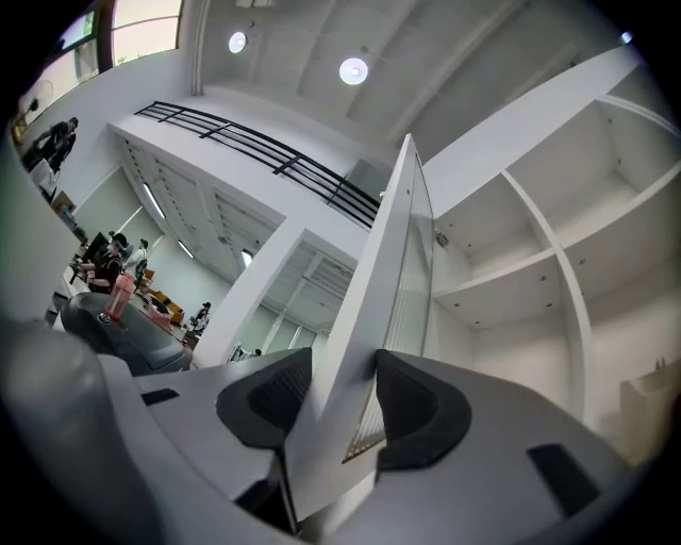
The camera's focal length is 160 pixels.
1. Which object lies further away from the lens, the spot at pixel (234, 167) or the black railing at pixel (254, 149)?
the black railing at pixel (254, 149)
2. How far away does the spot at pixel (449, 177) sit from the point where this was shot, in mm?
about 1018 mm
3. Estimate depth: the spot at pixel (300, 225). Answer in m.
about 1.511 m
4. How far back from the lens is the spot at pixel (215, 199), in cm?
about 196.2 cm
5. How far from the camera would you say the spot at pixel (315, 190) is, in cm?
about 202.3 cm
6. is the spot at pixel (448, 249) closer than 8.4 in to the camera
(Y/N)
N
